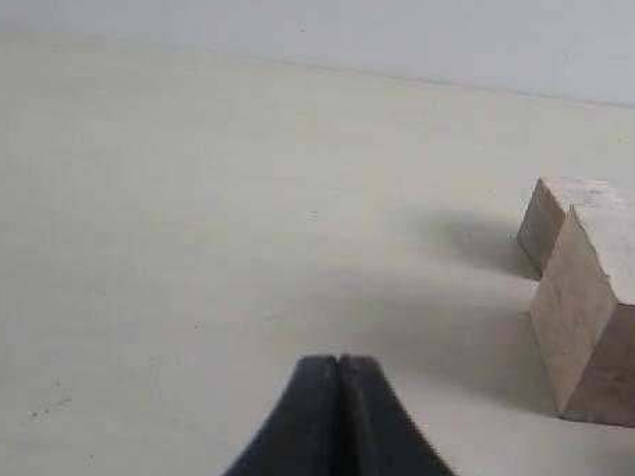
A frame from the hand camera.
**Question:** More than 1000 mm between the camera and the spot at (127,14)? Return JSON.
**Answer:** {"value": false}

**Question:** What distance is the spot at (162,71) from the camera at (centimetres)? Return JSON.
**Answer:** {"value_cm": 62.9}

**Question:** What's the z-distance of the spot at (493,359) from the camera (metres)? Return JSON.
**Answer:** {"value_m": 0.365}

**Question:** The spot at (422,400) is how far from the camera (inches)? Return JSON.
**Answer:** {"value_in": 13.3}

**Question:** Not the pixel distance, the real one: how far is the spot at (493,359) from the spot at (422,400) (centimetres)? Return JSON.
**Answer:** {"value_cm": 5.2}

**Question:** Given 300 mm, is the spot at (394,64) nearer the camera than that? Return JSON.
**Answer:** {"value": false}

